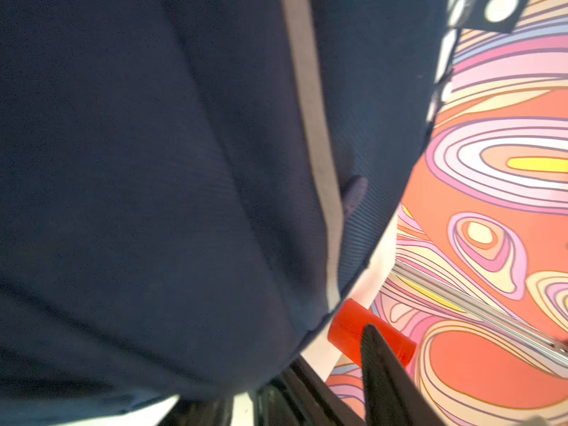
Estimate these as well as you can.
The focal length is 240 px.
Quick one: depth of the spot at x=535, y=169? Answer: 40.3 centimeters
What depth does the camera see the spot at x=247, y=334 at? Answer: 8.3 centimeters
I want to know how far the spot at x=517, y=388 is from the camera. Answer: 56.8 centimeters
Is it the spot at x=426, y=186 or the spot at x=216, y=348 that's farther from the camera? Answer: The spot at x=426, y=186
